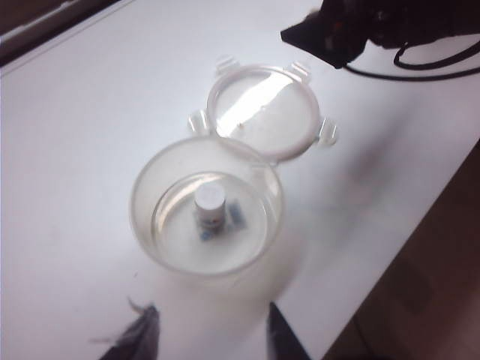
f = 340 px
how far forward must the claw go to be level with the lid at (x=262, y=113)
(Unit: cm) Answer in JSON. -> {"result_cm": 39.9}
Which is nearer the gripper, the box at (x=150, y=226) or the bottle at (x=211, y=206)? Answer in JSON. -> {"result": "bottle"}
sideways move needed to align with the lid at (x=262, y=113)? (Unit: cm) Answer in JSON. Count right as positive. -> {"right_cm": 2.7}
